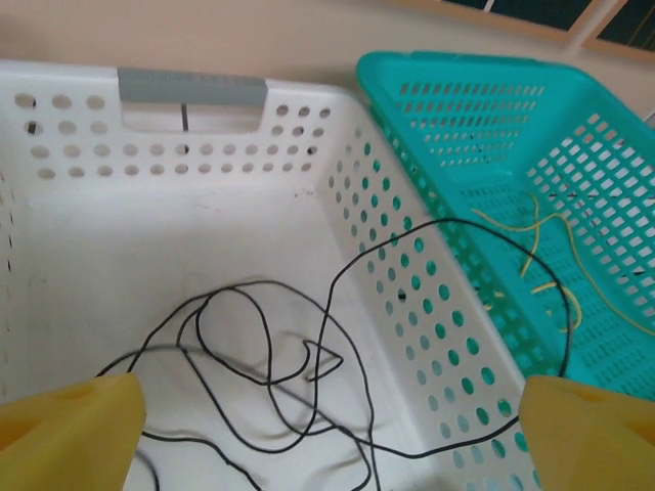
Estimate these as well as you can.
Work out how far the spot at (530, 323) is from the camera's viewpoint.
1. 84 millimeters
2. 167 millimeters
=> 2.
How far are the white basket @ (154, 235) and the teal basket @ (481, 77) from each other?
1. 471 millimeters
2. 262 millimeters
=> 2.
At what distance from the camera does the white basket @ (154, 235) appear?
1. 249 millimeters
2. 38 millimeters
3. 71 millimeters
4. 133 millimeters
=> 1.
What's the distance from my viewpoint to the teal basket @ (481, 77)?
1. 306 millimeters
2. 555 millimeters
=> 1.
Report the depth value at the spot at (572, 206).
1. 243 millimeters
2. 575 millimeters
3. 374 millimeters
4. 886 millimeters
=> 3.
